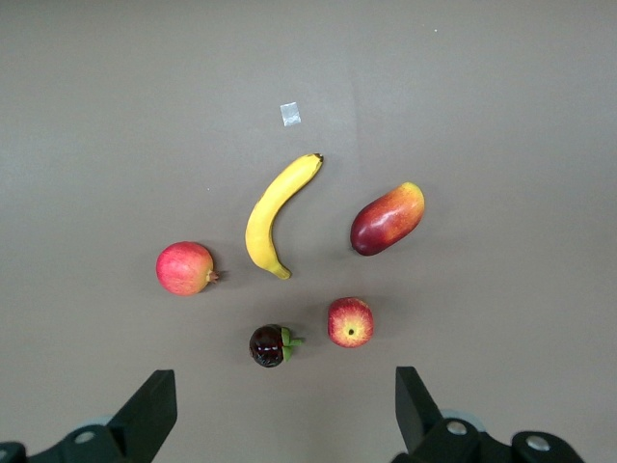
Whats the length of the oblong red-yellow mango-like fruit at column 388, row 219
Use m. 0.114
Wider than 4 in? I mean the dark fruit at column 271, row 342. no
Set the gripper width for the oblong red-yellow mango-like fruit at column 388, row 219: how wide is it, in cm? 6.0
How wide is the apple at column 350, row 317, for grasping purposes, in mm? 62
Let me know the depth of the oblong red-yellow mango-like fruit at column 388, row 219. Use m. 0.490
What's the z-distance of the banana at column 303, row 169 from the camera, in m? 0.513
